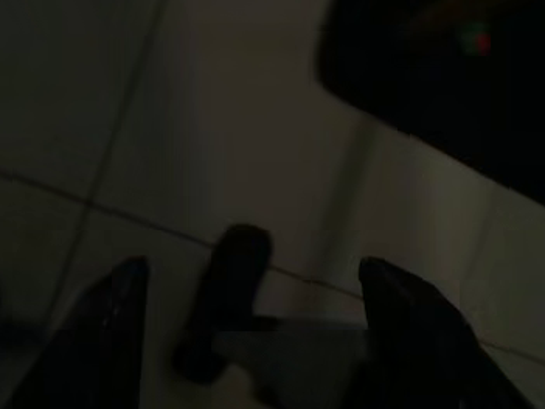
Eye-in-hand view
- Let me know the depth of the spot at pixel (180, 276).
- 25.7 inches
- Is the spot at pixel (272, 279) at less than 50 inches from the camera?
- Yes
- closest to cam between the spot at pixel (45, 187) and the spot at pixel (443, 206)?
- The spot at pixel (45, 187)
